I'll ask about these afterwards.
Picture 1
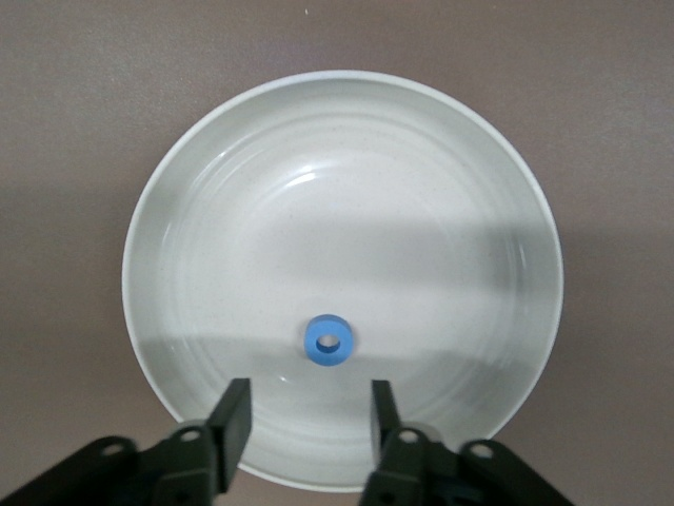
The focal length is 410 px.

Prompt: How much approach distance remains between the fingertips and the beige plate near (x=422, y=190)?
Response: 0.040 m

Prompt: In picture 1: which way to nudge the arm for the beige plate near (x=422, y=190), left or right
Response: Right

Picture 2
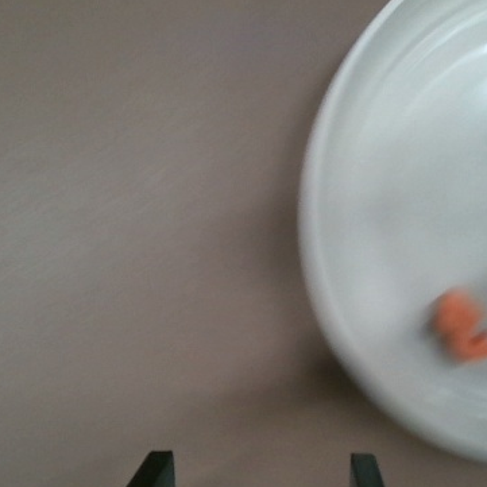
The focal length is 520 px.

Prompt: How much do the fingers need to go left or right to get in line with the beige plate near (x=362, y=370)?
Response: 0.035 m right

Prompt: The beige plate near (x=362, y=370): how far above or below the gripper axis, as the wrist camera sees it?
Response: 0.026 m up

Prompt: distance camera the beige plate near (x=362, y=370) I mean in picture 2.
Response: 0.196 m

